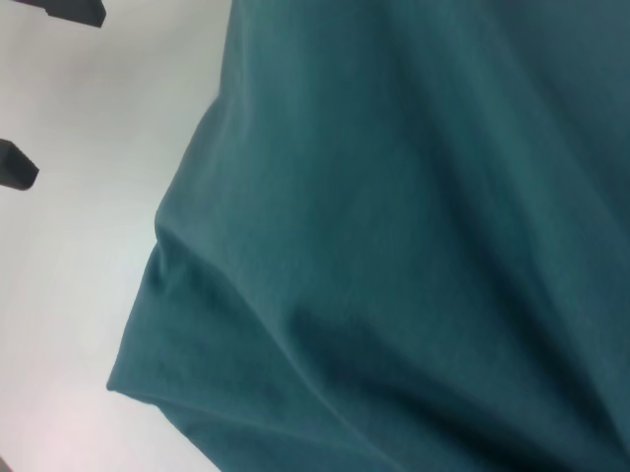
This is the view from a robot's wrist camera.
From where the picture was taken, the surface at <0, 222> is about 12.2 in away.
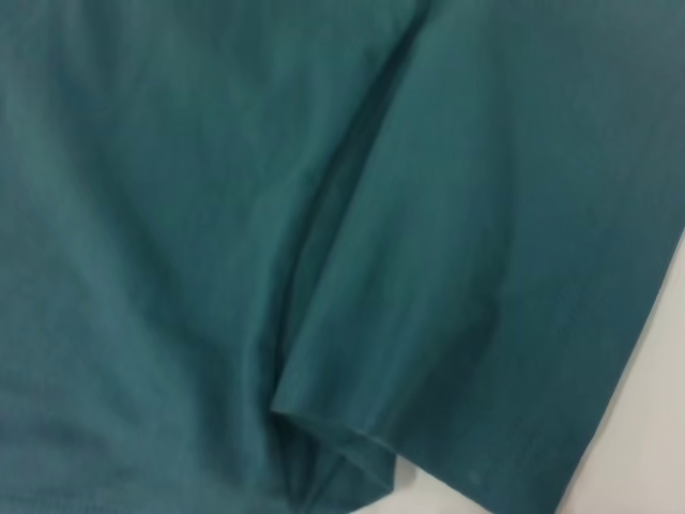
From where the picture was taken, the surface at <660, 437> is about 8.1 in away.
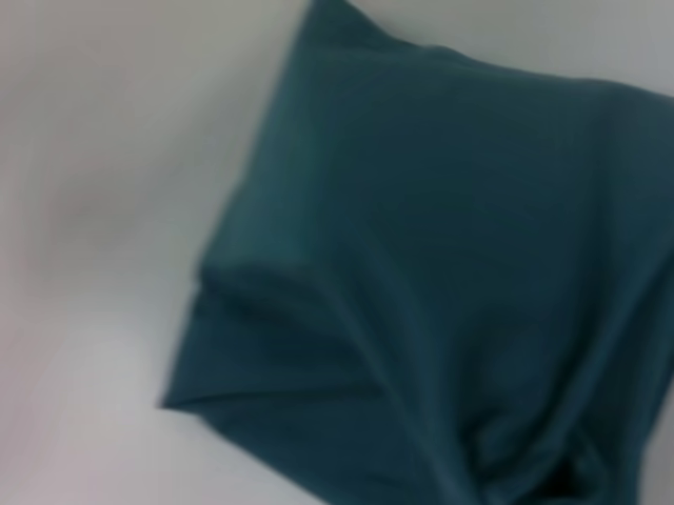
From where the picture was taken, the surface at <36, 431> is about 15.1 in away.
